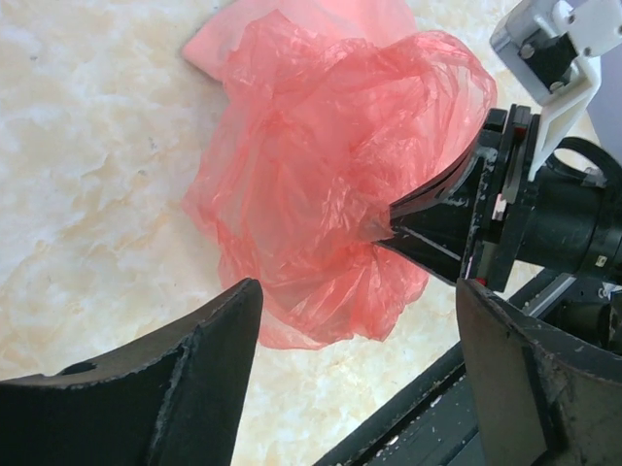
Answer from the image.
Camera-to-pixel <562, 19> range?

0.156 m

Please determine how far apart pixel <470, 267> and pixel <425, 161> are.

0.126 m

What distance is pixel <412, 112> from the camera at?

0.322 m

Tell me the distance from the camera to pixel <505, 151>.

0.196 m

Does pixel <328, 22> lie farther from the camera than pixel <425, 161>?

yes

I want to know how far pixel <78, 315> is from the camera.

0.325 m

Depth estimate for pixel <470, 267>, please.

0.232 m

